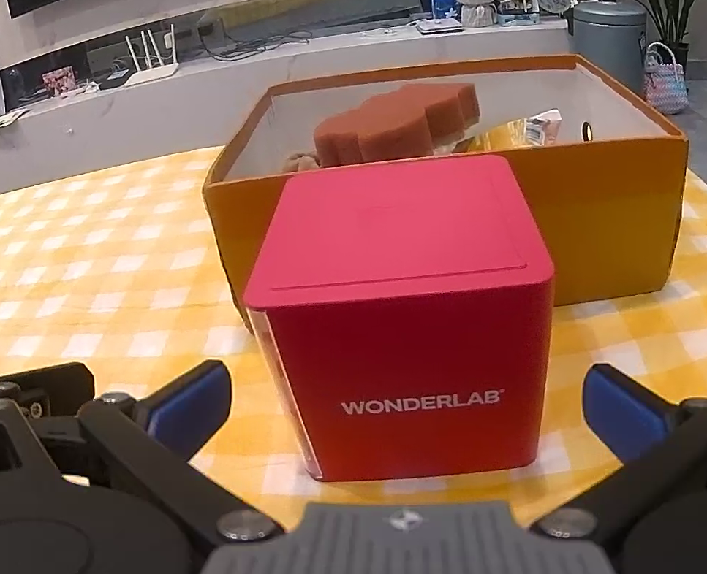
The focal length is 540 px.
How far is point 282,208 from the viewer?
0.260 m

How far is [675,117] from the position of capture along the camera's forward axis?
5.144 feet

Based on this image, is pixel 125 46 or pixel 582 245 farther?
pixel 125 46

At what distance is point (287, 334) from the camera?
0.672 feet

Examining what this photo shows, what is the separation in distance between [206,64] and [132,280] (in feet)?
4.985

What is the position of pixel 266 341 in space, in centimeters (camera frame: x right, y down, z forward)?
(-3.4, 2.1, 21.3)

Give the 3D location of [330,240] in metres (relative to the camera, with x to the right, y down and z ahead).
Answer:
(-0.009, -0.019, 0.228)

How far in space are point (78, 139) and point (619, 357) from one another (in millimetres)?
1981

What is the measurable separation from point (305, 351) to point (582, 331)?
193 mm

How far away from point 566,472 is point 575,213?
0.488ft

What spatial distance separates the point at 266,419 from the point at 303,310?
132 millimetres

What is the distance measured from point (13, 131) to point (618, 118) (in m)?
2.105

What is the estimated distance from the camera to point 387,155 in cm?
31.6

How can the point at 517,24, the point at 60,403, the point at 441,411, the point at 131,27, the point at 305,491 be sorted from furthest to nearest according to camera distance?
1. the point at 131,27
2. the point at 517,24
3. the point at 60,403
4. the point at 305,491
5. the point at 441,411

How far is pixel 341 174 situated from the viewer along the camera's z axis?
0.281 meters

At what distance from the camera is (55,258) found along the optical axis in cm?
50.7

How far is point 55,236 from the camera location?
552mm

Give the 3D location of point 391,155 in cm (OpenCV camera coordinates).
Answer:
(2.2, -7.7, 31.6)

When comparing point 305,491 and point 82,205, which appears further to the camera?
point 82,205

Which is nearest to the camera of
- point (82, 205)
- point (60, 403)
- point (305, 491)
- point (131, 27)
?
point (305, 491)

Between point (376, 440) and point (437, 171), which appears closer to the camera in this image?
point (376, 440)

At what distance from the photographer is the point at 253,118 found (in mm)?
421

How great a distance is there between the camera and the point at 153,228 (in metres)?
0.527
